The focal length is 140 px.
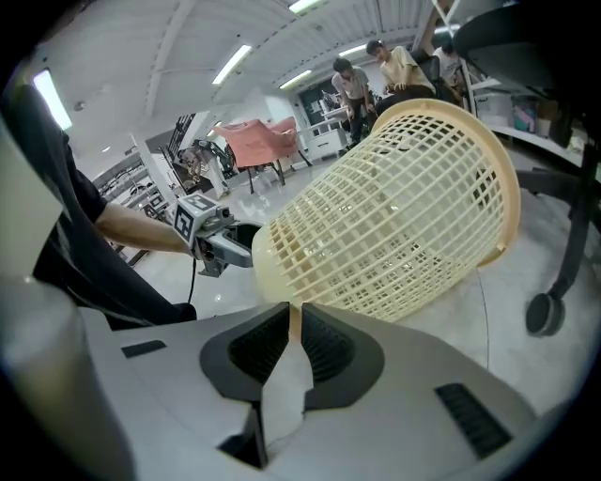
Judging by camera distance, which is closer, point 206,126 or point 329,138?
point 329,138

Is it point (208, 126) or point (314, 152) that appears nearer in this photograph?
point (314, 152)

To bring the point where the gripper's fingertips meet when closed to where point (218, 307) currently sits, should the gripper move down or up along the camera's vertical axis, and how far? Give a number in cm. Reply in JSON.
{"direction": "down", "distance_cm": 15.3}

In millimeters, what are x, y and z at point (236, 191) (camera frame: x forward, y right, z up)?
(2481, -1145, 818)

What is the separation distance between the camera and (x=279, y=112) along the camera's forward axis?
413.5 centimetres

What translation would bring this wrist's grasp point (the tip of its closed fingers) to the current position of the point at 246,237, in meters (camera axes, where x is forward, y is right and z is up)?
(0.183, -0.100, 0.048)

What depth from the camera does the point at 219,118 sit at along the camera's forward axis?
4.386 m

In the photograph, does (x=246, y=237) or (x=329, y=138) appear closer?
(x=246, y=237)

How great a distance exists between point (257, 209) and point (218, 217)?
2.394 feet

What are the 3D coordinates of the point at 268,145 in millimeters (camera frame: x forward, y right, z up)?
(1106, -254, 783)

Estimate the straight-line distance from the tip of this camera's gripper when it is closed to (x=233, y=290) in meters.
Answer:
0.345

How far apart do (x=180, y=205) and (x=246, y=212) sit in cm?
81.9

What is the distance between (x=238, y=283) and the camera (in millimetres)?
396

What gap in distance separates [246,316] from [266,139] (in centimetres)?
134.4

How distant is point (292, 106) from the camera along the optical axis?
4630 mm

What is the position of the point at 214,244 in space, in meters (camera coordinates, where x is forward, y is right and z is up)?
(0.212, -0.135, -0.016)

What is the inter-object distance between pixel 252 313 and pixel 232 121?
6.805 m

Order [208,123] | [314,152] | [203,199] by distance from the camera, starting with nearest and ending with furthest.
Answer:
[203,199]
[314,152]
[208,123]

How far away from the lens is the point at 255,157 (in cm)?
123.7

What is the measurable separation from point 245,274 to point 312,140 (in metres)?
1.713

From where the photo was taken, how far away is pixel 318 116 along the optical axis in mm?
5096

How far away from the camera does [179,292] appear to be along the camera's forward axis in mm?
461

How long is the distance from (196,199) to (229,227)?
8.7 centimetres

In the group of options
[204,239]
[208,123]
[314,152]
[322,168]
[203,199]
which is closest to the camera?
[204,239]

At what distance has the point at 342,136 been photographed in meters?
1.489

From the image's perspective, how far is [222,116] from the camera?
4.344 m

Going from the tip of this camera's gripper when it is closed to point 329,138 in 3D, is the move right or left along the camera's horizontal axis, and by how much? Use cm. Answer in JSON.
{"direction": "right", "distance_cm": 37.3}
